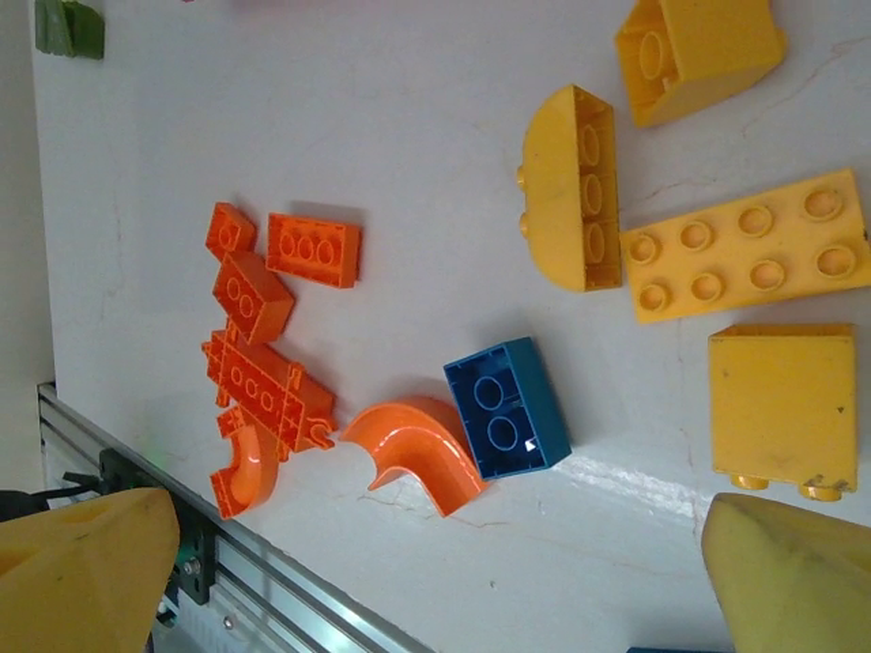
Q: Tell me the name of whichever is farther from the gripper's fingertips, the curved orange lego at (413, 434) or the yellow block at (566, 176).
A: curved orange lego
Q: To get to the stray blue brick at (500, 387), what vertical direction in the photo does the yellow block at (566, 176) need to move in?
A: down
Q: Hey, the gripper's getting a bit close to the stray blue brick at (500, 387) — which way should it scoot sideways to back off?
A: left
